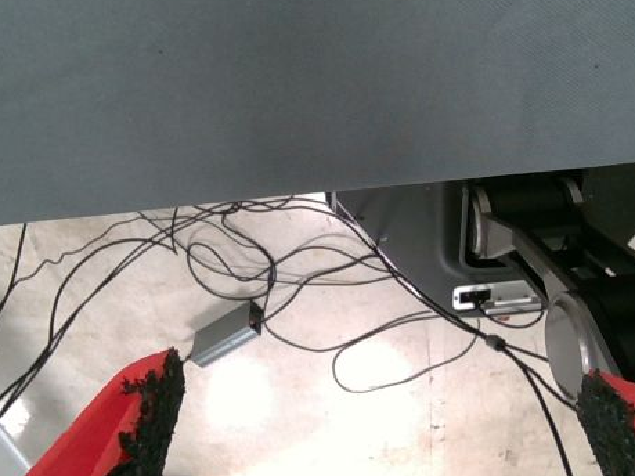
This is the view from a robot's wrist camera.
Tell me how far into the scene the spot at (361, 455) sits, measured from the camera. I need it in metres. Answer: 1.899 m.
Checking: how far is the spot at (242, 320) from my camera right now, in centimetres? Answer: 143.5 cm.
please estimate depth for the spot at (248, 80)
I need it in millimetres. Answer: 196 mm.
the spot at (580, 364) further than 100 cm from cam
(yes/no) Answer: No.
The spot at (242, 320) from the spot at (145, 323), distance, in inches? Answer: 10.9 in.
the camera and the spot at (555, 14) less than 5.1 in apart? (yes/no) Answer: No.
